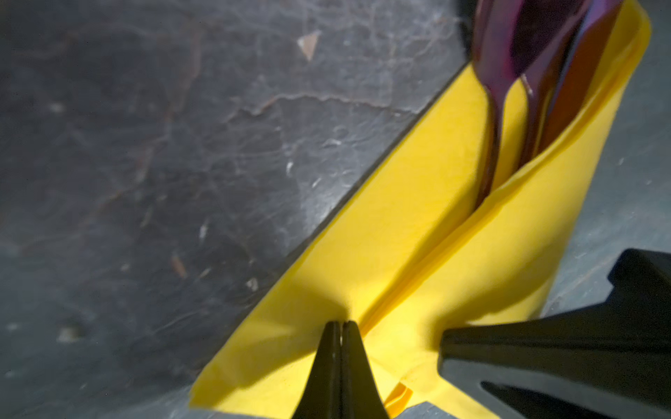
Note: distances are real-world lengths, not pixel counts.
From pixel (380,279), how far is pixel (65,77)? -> Approximately 3.8 inches.
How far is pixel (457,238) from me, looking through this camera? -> Approximately 3.7 inches.
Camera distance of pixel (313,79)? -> Approximately 2.4 inches.
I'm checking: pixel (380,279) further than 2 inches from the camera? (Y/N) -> Y.
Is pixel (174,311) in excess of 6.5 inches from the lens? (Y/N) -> N.
